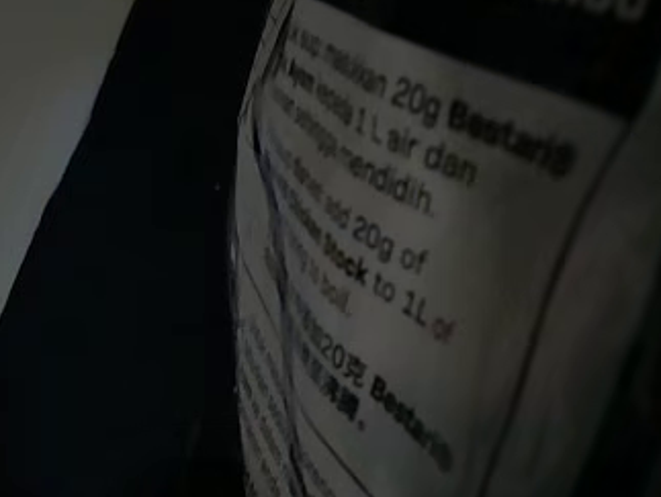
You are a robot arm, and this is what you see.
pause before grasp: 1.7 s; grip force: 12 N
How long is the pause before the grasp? 1.7 s
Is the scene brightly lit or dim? Dim
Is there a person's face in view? No
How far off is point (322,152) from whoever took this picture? 6.9 centimetres
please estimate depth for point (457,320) 6.1 centimetres
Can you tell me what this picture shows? A dim, blurry close-up of a package with a pale label printed with cooking directions in several languages, next to a dark area and a paler patch at the left.
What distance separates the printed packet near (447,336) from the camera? 6.1 centimetres
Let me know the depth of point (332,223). 6.8 centimetres
